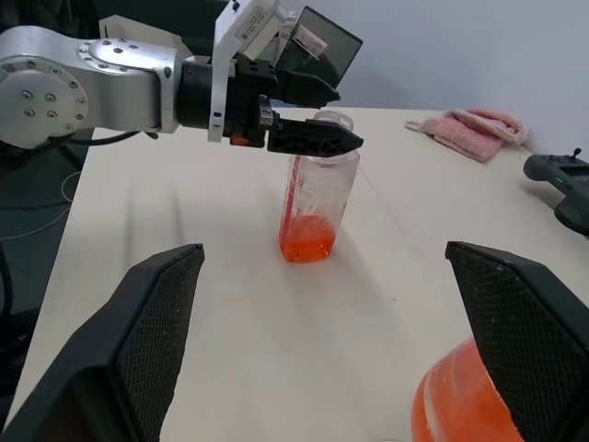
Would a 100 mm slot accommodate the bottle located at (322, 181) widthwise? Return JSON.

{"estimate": true}

